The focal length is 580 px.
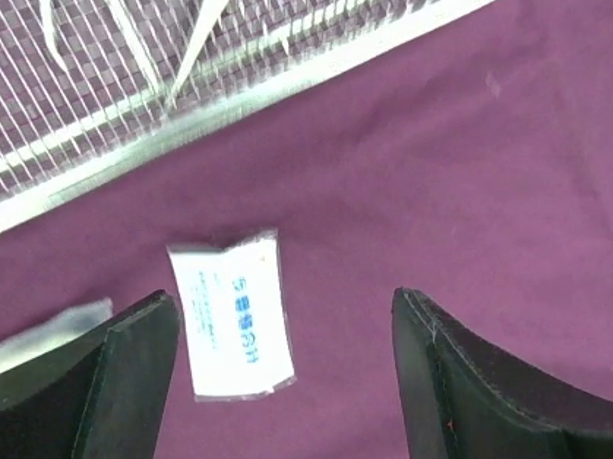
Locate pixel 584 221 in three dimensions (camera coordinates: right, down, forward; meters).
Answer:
(0.138, -0.004, 0.282)

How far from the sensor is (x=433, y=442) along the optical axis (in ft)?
0.339

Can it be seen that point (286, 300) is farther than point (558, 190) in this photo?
No

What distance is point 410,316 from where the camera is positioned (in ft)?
0.406

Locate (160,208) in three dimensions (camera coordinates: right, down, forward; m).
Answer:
(-0.058, -0.008, 0.229)

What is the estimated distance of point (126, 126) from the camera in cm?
21.9

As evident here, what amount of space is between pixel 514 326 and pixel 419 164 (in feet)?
0.320

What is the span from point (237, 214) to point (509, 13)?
0.149 meters

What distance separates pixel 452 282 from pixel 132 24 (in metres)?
0.177

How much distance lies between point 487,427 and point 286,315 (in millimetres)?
181

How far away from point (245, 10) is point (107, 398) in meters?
0.170

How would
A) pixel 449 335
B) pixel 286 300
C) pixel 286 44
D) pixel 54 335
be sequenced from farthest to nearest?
pixel 286 300, pixel 286 44, pixel 54 335, pixel 449 335

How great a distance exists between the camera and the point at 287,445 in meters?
0.263

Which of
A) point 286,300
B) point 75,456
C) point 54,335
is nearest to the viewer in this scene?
point 75,456

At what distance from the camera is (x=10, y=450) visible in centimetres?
6.6

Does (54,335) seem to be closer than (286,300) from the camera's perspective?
Yes

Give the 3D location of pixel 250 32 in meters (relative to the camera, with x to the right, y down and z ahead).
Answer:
(-0.022, -0.077, 0.226)

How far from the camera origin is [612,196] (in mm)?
284

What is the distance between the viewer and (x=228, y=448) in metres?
0.256

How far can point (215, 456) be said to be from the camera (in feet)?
0.837

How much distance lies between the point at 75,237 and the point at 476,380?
0.182m

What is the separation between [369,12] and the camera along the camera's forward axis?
0.235 metres
